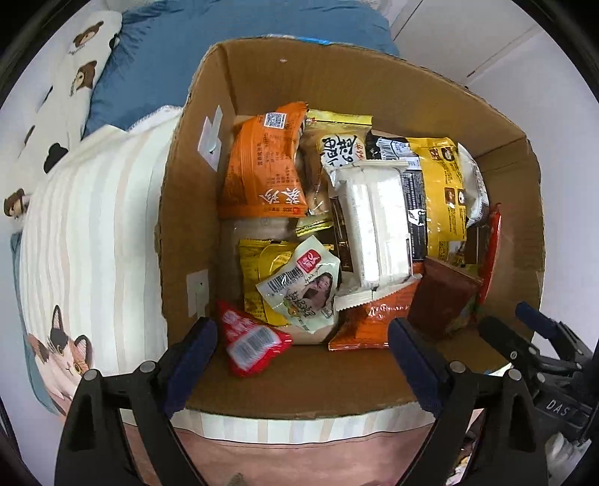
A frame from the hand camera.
**Question:** By how much does the camera's distance to the point at (415, 176) exceed its distance to the point at (270, 412)? (in centimetres) Tell me briefly.
**Answer:** Depth difference is 8.0 centimeters.

**Question:** By how much does the camera's distance to the point at (149, 324) exceed its distance to the point at (392, 90)? (in centimetres) Tell me briefly.
**Answer:** Depth difference is 3.7 centimeters.

**Question:** By how much does the camera's distance to the point at (488, 296) exceed its distance to the point at (468, 343)? (in centimetres) Tell me briefly.
**Answer:** Depth difference is 3.0 centimeters.

**Question:** Please tell me the depth of the point at (257, 80) as seen from the camera. (in centimetres) Tell me briefly.
**Answer:** The point at (257, 80) sits about 14.9 centimeters away.

